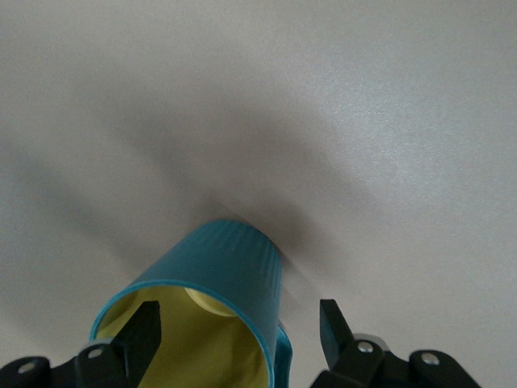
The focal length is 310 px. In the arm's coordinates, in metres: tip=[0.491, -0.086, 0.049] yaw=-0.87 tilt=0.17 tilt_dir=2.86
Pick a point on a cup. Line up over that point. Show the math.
Cup: at (230, 271)
Spot straight below the gripper: (254, 265)
Error right in the picture ~ 0.000 m
Error up in the picture ~ 0.028 m
Picture right, in the arm's axes = (cos(yaw), sin(yaw)) = (cos(-0.87), sin(-0.87)) = (0.645, -0.764)
Picture up, in the arm's axes = (-sin(yaw), cos(yaw)) = (0.764, 0.645)
Move = error right * picture right + error up * picture up = 0.000 * (0.645, -0.764) + 0.028 * (0.764, 0.645) = (0.021, 0.018) m
Goal = tip + move = (0.491, -0.086) + (0.021, 0.018) = (0.512, -0.068) m
Length of the move = sqrt(0.021**2 + 0.018**2) = 0.028 m
Lined up already (within 0.02 m)? 0.028 >= 0.02, so no
